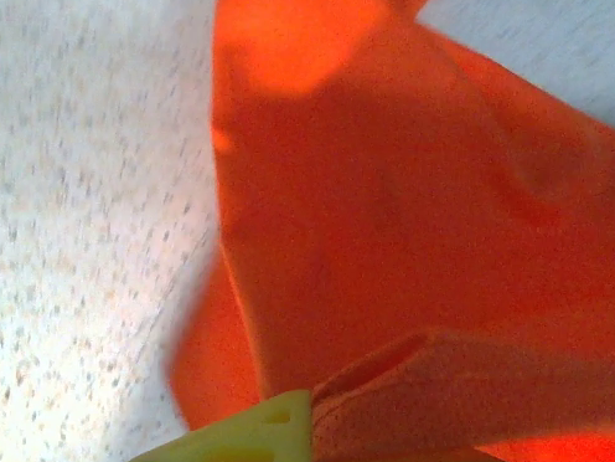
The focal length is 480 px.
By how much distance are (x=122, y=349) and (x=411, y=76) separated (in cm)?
23.3

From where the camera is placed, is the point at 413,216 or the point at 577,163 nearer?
the point at 413,216

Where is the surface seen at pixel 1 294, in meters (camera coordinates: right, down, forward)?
(-0.160, 0.033, 0.250)

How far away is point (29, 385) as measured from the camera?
0.246m

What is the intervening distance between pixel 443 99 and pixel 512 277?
118 millimetres

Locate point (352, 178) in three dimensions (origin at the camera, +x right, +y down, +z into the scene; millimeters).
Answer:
(27, -31, 285)

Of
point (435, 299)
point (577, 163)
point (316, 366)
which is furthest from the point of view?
point (577, 163)

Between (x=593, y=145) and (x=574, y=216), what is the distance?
0.185 feet

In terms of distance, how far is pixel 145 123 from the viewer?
276mm

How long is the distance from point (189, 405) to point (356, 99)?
7.78 inches

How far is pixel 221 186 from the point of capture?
274 mm

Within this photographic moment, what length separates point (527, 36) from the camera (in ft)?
1.076

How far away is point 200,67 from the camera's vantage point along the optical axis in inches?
11.25

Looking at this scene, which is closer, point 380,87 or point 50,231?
point 50,231

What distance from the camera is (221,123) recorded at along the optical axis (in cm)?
28.1

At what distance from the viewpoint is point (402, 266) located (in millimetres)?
281

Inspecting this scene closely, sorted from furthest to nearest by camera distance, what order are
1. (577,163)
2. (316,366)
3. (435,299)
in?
(577,163) > (435,299) > (316,366)

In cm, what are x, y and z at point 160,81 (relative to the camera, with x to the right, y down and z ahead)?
(-8.5, -8.6, 28.1)

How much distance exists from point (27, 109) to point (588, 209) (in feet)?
1.120

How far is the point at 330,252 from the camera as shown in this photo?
0.273 metres

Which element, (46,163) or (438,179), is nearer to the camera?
(46,163)

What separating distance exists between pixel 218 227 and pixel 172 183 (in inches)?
1.42

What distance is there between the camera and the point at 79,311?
0.838ft
